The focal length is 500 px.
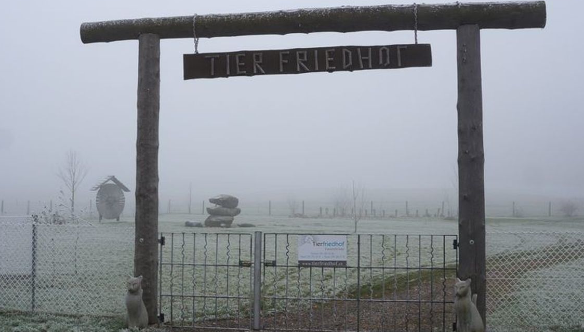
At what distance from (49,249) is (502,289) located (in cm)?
880

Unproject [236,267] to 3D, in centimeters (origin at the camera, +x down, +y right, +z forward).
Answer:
(273, -148, 1346)

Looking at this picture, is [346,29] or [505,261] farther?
[505,261]

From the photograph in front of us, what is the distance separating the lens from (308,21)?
6.61 m

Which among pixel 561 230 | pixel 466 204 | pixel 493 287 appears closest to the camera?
pixel 466 204

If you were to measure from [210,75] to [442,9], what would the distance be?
3.15m

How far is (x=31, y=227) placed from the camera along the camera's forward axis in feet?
26.7

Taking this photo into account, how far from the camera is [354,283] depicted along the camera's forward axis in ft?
36.3

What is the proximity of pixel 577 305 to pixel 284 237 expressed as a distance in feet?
52.8

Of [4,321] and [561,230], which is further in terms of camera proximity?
[561,230]

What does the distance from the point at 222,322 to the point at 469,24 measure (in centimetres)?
534

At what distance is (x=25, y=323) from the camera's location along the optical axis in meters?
6.87

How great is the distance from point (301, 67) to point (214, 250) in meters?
12.0

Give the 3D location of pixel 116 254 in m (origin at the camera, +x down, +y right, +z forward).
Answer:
(2.55, -5.08, 14.55)

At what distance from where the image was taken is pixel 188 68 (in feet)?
23.1

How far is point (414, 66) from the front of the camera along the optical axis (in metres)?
6.50

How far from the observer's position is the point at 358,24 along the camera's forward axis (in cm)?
654

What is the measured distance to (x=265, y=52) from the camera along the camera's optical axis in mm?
6773

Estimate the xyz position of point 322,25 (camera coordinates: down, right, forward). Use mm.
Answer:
(-1821, 395, 6589)

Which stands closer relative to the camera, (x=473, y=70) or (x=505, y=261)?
(x=473, y=70)

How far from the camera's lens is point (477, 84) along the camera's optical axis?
6.24 meters

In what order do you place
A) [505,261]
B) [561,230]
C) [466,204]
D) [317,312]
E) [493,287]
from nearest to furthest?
[466,204]
[317,312]
[493,287]
[505,261]
[561,230]

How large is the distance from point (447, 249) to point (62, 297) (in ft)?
51.7
